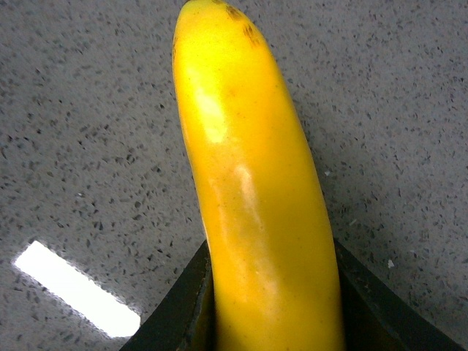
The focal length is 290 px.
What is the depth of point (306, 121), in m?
0.14
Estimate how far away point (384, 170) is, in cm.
13.5
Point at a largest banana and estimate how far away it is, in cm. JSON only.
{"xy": [264, 211], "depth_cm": 7.2}
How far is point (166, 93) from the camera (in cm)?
13.3
